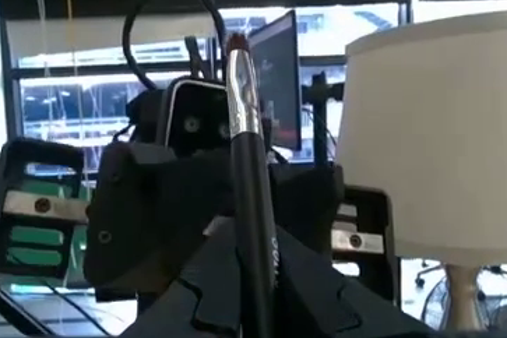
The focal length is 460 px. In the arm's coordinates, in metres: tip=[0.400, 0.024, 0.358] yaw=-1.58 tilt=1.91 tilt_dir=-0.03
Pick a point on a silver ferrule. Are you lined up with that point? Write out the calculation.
Silver ferrule: pixel (240, 69)
Going straight down, the gripper lands at: (255, 240)
Gap right in the picture ≈ -0.001 m
Gap up in the picture ≈ 0.003 m
Picture right, in the arm's axes = (cos(yaw), sin(yaw)) = (cos(-1.58), sin(-1.58)) = (-0.009, -1.000)
Picture up, in the arm's axes = (-sin(yaw), cos(yaw)) = (1.000, -0.009)
Move = gap right · picture right + gap up · picture up = -0.001 · (-0.009, -1.000) + 0.003 · (1.000, -0.009) = (0.003, 0.001) m
Goal = tip + move = (0.400, 0.024) + (0.003, 0.001) = (0.403, 0.025) m
Length of the move = √(0.003² + 0.001²) = 0.003 m
Lined up (within 0.02 m)? 0.003 < 0.02, so yes
